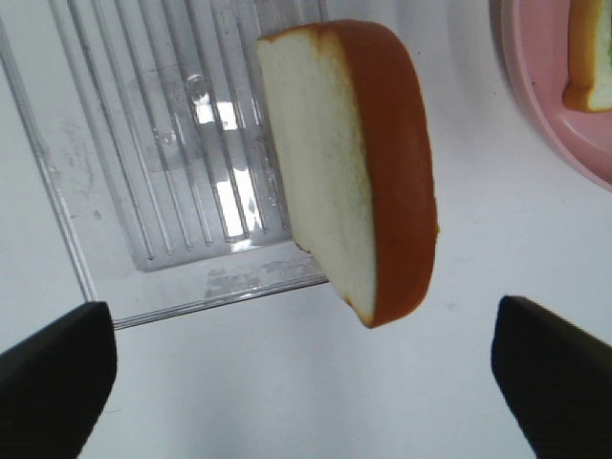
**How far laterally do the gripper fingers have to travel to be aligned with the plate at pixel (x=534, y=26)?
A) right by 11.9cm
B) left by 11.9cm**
A

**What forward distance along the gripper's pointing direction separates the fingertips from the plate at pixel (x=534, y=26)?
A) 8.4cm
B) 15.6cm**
B

